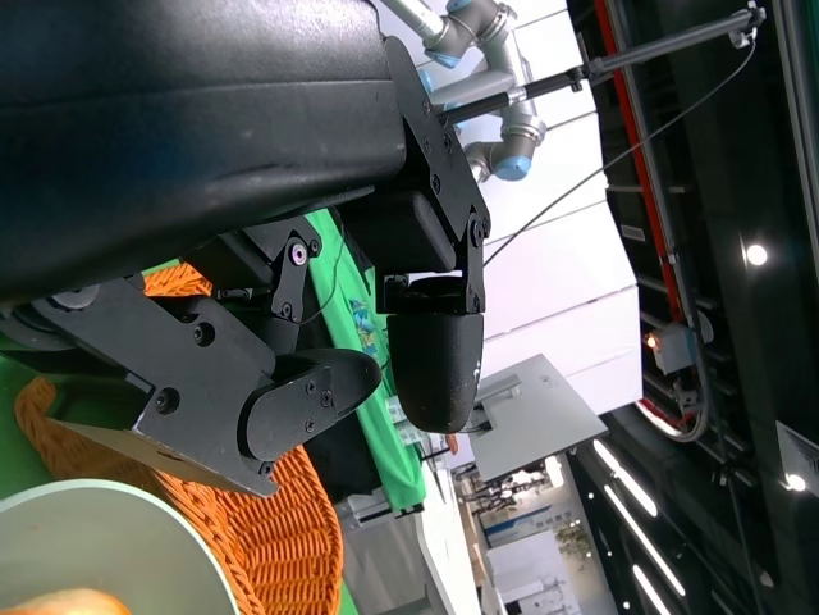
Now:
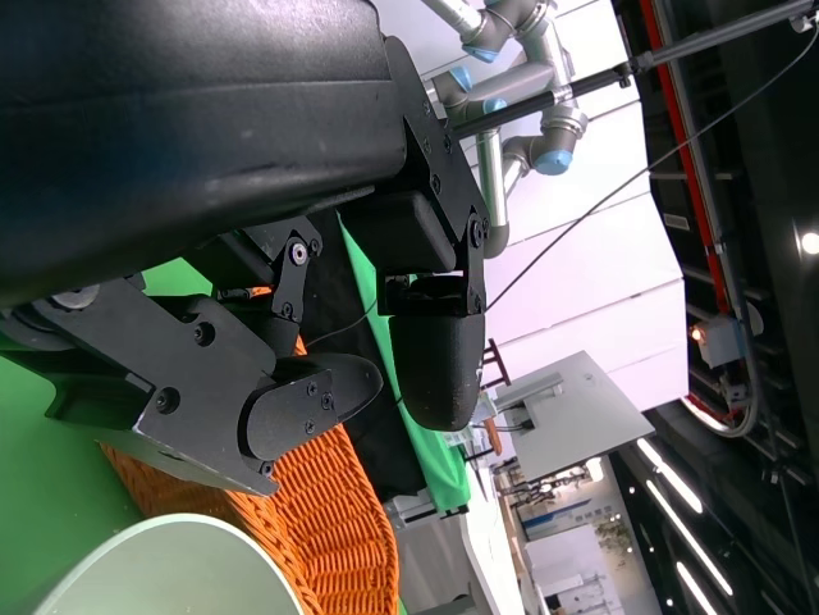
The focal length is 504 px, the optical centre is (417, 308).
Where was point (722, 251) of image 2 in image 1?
[675, 261]
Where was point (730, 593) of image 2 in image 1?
[682, 594]
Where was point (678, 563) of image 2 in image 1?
[635, 566]
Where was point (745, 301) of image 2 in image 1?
[696, 310]
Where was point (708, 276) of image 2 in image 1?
[662, 285]
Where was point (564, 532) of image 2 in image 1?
[525, 538]
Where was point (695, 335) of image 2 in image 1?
[650, 342]
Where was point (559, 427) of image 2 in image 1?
[516, 428]
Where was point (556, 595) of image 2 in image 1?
[516, 601]
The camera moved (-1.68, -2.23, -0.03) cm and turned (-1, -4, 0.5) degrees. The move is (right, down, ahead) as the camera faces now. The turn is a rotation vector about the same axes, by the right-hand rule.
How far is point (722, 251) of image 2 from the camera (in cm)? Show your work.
Match in image 1: (675, 261)
Lens distortion: small
Corrected for the turn = (675, 261) rotated by (1, 4, -0.5) degrees = (721, 248)
Shift in y = 248 − 251 = -3 px, too small to triangulate
Depth by eye ≈ 374.6 cm
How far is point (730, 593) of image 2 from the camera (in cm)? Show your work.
Match in image 1: (682, 594)
Lens distortion: small
Corrected for the turn = (682, 594) rotated by (1, 4, -0.5) degrees = (728, 591)
Shift in x = 728 − 730 = -2 px, too small to triangulate
Depth by eye ≈ 492.8 cm
